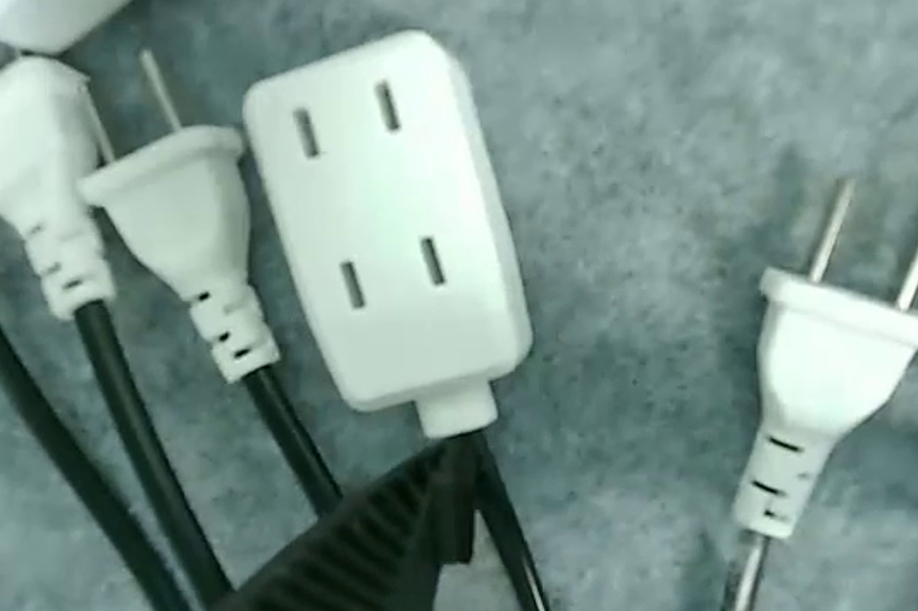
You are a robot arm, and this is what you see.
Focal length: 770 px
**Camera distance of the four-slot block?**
About 10.6cm.

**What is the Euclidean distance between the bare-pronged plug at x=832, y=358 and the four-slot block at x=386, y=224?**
About 6.5cm.

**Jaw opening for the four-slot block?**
About 3.1cm.

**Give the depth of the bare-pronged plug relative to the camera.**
About 10.9cm.

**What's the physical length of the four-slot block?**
About 5.7cm.

